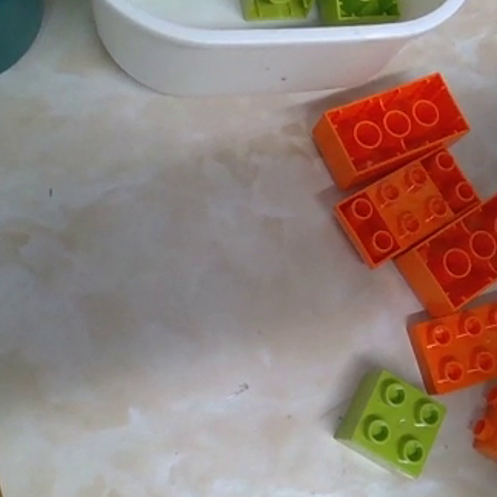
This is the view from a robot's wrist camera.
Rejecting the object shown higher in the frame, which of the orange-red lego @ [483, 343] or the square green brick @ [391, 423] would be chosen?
the square green brick
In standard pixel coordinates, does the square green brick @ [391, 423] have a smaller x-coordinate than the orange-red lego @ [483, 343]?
yes
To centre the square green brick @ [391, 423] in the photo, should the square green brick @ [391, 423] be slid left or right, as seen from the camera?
left
